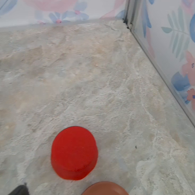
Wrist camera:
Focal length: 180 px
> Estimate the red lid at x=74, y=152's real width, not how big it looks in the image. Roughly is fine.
67 mm
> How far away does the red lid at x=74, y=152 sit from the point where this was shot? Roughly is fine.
257 mm
